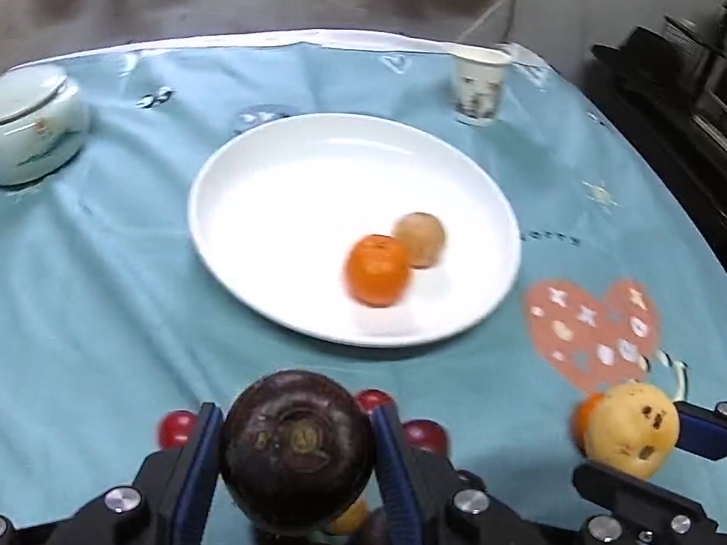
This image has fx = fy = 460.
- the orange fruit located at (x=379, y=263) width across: 4.3 centimetres
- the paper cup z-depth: 42.5 centimetres
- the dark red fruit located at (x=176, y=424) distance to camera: 23.8 centimetres
